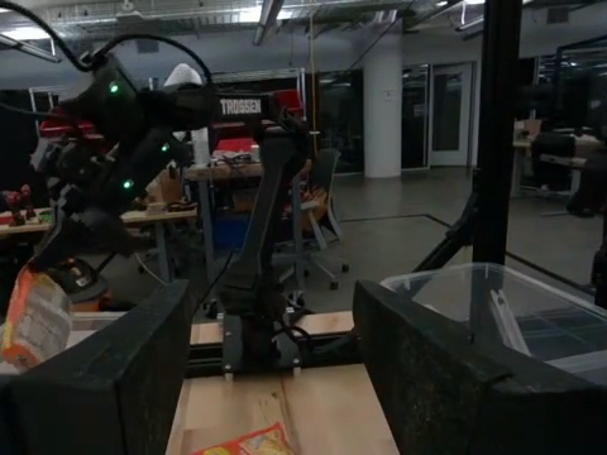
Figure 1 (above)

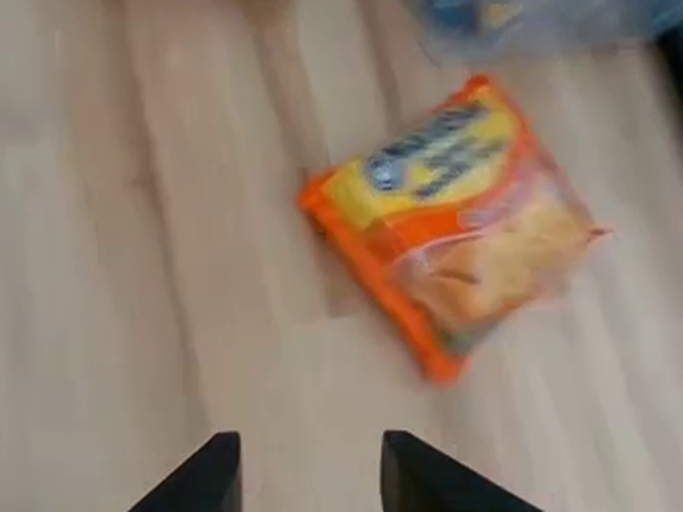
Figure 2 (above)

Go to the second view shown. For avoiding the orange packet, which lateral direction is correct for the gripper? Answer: left
